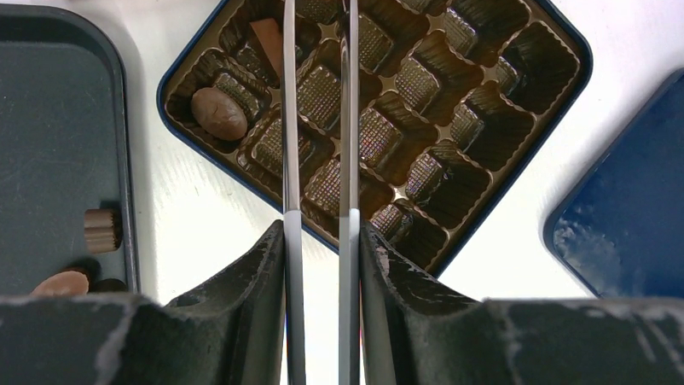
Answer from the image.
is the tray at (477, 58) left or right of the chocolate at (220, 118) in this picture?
Right.
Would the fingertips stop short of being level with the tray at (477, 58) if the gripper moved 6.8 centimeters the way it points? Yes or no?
Yes.
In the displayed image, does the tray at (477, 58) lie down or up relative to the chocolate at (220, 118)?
Up.
